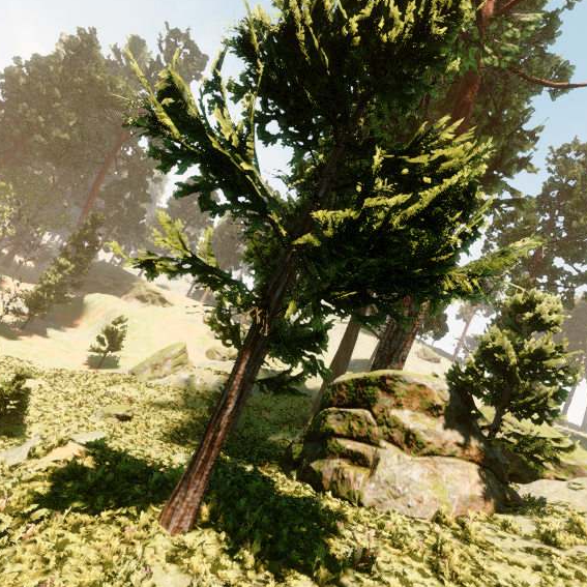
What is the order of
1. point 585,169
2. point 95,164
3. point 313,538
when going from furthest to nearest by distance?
point 95,164
point 585,169
point 313,538

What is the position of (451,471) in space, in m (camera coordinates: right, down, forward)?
(5.66, 6.34, 11.67)

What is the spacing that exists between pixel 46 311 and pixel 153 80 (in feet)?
169

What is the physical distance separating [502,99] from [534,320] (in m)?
25.3

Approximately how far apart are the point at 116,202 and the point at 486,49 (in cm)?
6733

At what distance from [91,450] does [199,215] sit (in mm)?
69467

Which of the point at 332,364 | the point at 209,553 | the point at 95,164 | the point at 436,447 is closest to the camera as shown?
the point at 209,553

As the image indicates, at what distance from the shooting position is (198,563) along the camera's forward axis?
6.27 m

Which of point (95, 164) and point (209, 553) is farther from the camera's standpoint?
point (95, 164)

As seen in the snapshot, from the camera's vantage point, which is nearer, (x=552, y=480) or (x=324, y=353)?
(x=552, y=480)

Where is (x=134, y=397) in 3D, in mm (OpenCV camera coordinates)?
(-13118, 8555, 27868)

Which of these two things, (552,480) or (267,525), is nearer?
(267,525)

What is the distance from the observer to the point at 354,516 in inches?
381

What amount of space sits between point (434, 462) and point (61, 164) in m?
69.8

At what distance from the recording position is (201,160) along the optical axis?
6.95 metres

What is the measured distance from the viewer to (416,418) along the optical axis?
1281cm

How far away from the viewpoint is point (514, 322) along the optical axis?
554 inches

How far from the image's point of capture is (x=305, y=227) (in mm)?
8496

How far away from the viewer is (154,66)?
6145 centimetres

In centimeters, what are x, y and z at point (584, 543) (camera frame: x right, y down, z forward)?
(750, 642, 834)

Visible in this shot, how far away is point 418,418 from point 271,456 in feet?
35.5

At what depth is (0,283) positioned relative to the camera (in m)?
48.7

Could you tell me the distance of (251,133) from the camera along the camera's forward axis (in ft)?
21.9
